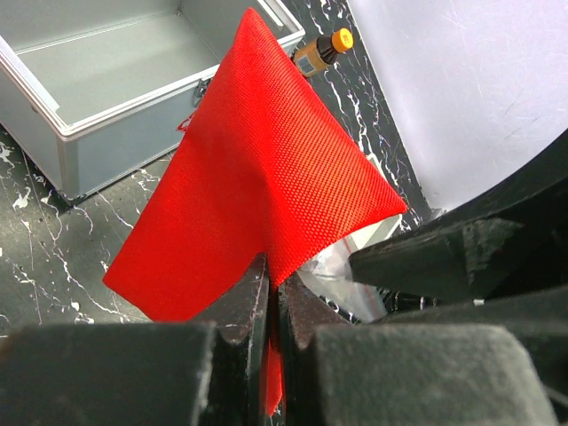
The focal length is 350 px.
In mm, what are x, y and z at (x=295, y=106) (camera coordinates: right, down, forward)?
(8, -45, 144)

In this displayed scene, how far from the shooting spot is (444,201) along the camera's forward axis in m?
0.823

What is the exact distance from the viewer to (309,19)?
59.4 centimetres

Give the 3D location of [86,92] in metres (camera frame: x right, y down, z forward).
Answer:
(-0.195, -0.125, 0.351)

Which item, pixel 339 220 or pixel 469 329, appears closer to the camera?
pixel 469 329

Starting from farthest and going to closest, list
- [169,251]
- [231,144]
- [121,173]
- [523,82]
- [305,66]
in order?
[523,82] → [305,66] → [121,173] → [169,251] → [231,144]

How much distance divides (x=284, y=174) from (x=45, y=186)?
1.002 feet

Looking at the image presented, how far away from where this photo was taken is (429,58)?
2.214 ft

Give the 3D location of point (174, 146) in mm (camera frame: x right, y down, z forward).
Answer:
(-107, -71, 360)

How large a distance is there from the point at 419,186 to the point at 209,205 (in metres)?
0.720

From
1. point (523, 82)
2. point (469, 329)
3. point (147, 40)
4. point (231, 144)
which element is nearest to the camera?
point (469, 329)

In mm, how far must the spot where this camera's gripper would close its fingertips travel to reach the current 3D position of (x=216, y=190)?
39

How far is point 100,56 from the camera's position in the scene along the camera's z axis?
0.364 m

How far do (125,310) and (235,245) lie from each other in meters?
0.277

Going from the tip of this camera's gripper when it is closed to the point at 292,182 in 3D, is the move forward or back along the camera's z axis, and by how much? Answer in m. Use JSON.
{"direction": "back", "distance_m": 0.026}

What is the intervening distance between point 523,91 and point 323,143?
0.665m

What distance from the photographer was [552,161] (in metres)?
0.141

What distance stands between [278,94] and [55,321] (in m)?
0.315

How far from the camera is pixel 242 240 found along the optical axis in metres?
0.142

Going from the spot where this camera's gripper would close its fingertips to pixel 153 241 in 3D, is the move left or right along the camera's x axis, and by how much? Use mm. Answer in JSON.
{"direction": "left", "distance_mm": 62}

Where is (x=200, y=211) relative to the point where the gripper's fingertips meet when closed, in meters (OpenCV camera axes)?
(-0.034, -0.021, 0.013)

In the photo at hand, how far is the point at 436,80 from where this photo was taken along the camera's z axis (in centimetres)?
69.0

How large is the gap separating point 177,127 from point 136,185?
10.3 centimetres

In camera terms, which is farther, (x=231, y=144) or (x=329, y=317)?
(x=231, y=144)

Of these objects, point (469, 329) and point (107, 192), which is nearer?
point (469, 329)

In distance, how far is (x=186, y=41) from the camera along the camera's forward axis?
1.404 ft

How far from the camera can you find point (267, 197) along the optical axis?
0.124 metres
